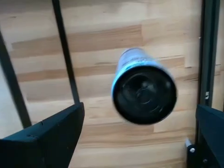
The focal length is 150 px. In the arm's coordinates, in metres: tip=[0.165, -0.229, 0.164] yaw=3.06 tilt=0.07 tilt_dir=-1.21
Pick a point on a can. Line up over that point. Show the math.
Can: pixel (144, 95)
Spot straight below the gripper: (142, 99)
Error right in the picture: about 0.003 m
Error up in the picture: about 0.003 m
Picture right, in the arm's axes = (cos(yaw), sin(yaw)) = (cos(3.06), sin(3.06)) = (-0.997, 0.082)
Picture up, in the arm's axes = (-sin(yaw), cos(yaw)) = (-0.082, -0.997)
Move = error right * picture right + error up * picture up = 0.003 * (-0.997, 0.082) + 0.003 * (-0.082, -0.997) = (-0.003, -0.003) m
Target = tip + move = (0.165, -0.229) + (-0.003, -0.003) = (0.162, -0.232) m
Distance to move = sqrt((-0.003)^2 + (-0.003)^2) = 0.004 m
Lined up before moving (within 0.02 m)? 0.004 < 0.02, so yes
